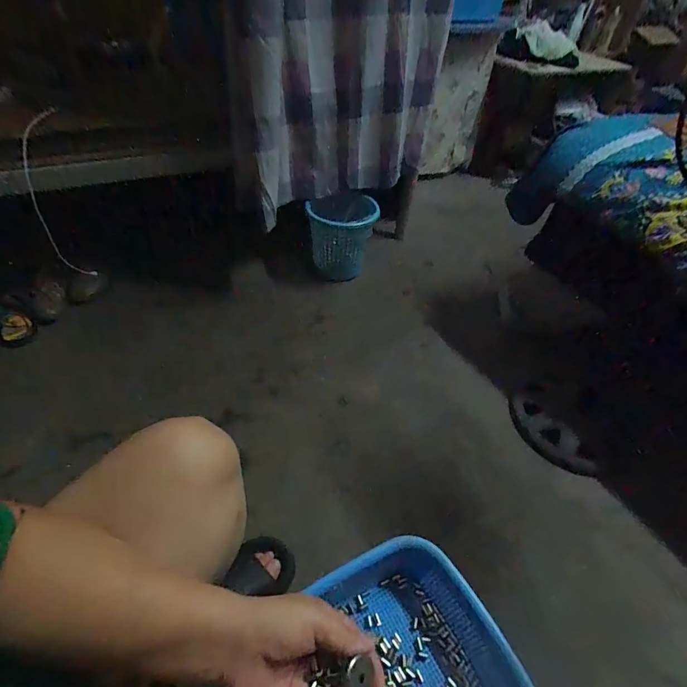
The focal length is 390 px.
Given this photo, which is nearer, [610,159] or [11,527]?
[11,527]

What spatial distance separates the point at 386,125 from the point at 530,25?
945 millimetres

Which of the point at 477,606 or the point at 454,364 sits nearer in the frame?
the point at 477,606

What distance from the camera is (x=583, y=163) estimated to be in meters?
0.848

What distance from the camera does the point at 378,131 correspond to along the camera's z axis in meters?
1.138

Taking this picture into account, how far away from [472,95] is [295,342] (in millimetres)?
1324

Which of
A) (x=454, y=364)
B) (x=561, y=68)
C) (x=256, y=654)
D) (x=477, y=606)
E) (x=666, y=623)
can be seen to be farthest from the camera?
(x=561, y=68)

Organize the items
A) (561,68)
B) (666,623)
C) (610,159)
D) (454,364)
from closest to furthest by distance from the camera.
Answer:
(666,623) < (610,159) < (454,364) < (561,68)

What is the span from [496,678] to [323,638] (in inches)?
9.25

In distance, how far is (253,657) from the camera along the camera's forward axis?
0.290m

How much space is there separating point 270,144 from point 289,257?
0.434 metres

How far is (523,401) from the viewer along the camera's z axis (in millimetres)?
995

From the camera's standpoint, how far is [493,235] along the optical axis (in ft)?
4.054

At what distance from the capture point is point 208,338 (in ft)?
3.236

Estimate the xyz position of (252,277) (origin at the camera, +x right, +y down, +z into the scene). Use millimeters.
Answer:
(-289, -208, 1223)

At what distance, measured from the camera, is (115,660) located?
0.911ft

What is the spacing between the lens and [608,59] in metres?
2.018

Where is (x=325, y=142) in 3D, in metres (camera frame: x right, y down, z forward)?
(-0.049, -0.539, 1.036)

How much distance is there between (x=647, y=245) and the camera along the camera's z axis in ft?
2.596

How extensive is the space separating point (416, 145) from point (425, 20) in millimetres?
302

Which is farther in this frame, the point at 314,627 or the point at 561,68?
the point at 561,68

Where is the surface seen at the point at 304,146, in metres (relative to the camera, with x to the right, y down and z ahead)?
(-0.101, -0.511, 1.003)

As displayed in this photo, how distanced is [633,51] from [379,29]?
2.004 meters
